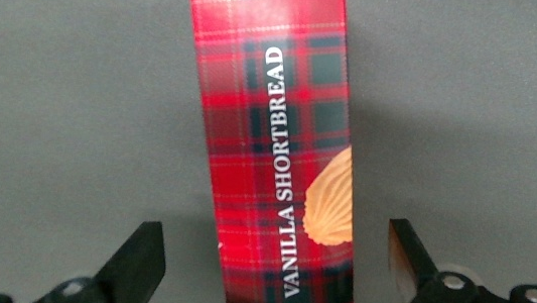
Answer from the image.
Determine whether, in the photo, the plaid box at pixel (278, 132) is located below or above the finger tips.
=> Above.
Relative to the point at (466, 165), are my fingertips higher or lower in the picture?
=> Lower.
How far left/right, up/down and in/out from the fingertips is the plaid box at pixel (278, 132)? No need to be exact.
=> Right by 0.01 meters, up by 0.05 meters, back by 0.05 meters.
